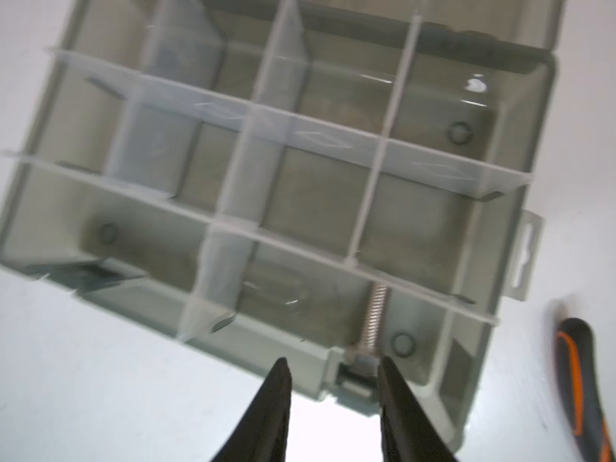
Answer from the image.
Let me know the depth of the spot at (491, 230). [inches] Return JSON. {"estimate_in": 5.4}
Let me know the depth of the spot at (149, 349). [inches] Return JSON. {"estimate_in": 8.3}
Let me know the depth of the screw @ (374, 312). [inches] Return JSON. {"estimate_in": 6.2}
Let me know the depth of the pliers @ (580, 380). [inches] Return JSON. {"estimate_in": 5.1}
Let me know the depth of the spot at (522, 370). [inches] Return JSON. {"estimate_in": 6.0}
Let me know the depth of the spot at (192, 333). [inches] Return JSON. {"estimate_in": 5.8}
